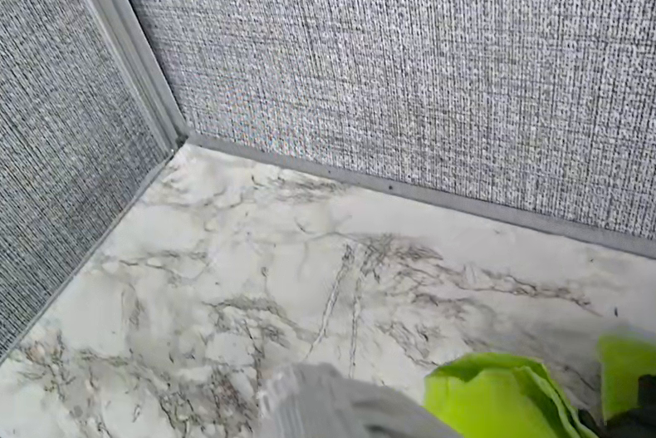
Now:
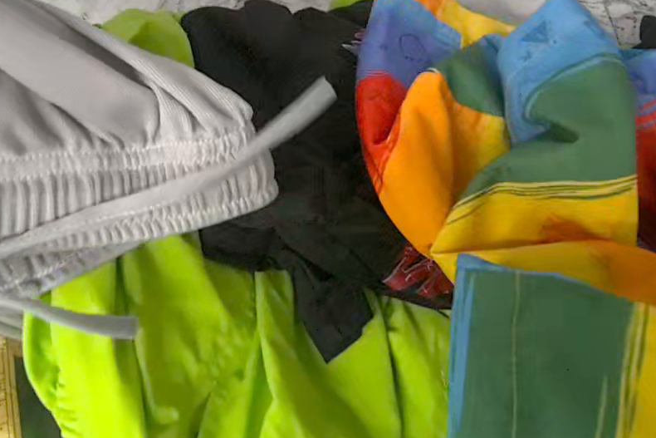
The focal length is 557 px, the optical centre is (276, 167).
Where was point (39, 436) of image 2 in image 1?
out of view
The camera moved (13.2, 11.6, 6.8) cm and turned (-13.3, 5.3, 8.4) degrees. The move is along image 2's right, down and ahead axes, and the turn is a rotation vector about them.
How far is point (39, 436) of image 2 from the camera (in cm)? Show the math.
Match in image 1: out of view, so can't triangulate
Estimated depth ~ 34.6 cm
